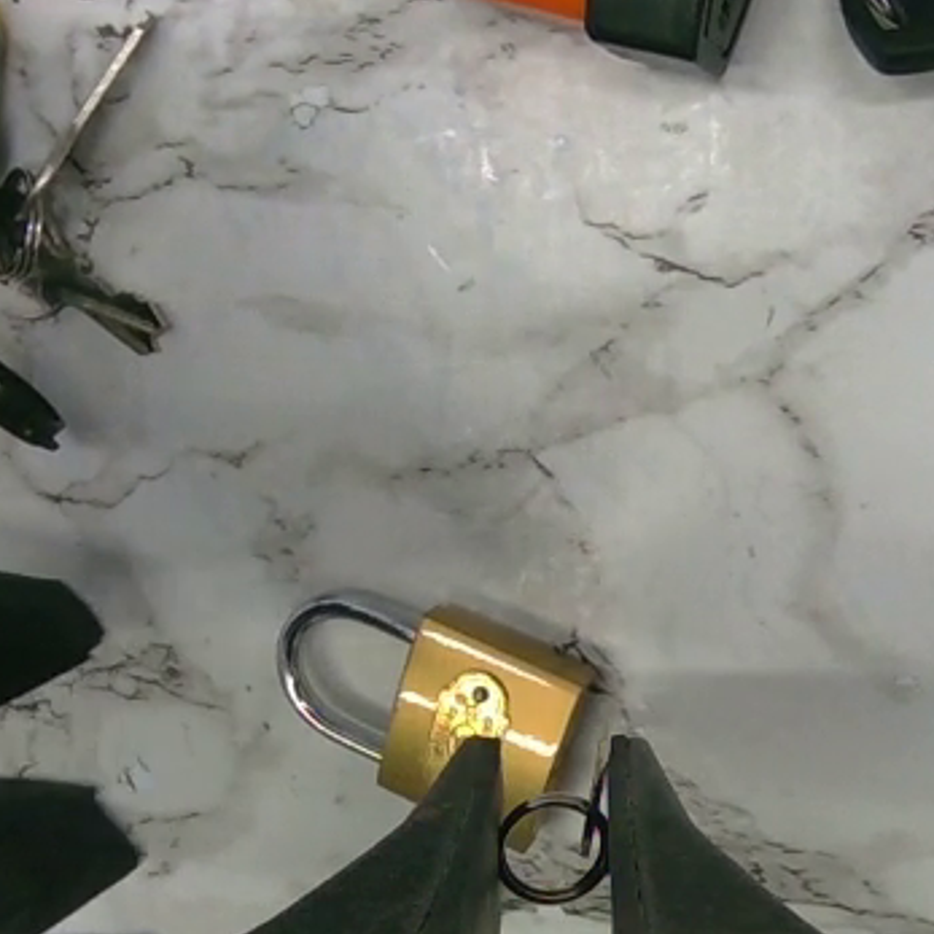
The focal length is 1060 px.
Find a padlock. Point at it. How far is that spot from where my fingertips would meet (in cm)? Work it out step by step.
Where the fingertips would meet: pixel (564, 767), depth: about 14.9 cm
Padlock: pixel (477, 682), depth: about 18.2 cm
Forward = object depth - fingertip depth = 18.2 - 14.9 = 3.3 cm
Right of the fingertips: about -1.6 cm
Down from the fingertips: about -1.0 cm
Straight-line distance = sqrt(forward^2 + right^2 + down^2) = sqrt(3.3^2 + (-1.6)^2 + (-1.0)^2) = 3.8 cm
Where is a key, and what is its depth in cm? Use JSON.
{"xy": [913, 22], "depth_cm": 13.3}
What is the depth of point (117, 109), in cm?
17.9
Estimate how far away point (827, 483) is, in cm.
16.5
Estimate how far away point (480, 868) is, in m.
0.103
